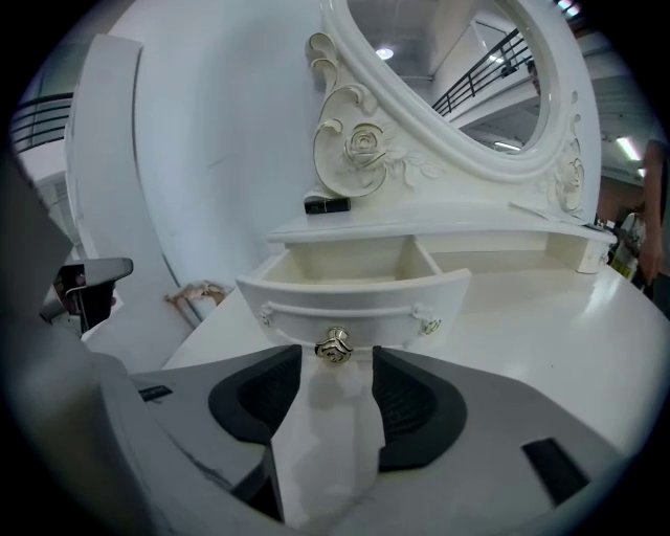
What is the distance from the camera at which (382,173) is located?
21.9 centimetres

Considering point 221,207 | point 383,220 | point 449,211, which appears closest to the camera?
point 383,220

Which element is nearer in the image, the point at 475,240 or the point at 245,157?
the point at 475,240

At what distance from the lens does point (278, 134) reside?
245 millimetres

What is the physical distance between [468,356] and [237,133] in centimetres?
51.8

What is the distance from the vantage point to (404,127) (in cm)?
17.9

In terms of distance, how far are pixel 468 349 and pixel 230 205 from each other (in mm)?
493

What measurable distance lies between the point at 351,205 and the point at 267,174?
19.3 cm

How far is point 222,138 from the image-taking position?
10.00 inches

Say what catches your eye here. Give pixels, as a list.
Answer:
- rose-shaped metal knob (332, 344)
- drawer (357, 288)

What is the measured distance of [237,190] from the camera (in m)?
0.309

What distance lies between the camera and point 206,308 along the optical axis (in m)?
0.535

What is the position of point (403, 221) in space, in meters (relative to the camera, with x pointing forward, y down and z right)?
(0.142, -0.044, 0.066)

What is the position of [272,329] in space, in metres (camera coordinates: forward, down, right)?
(0.113, 0.048, -0.048)

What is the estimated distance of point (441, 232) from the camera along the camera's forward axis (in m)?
0.134

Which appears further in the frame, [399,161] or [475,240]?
[475,240]

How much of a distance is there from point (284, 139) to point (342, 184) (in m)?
0.159

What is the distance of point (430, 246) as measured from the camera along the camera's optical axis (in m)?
0.258
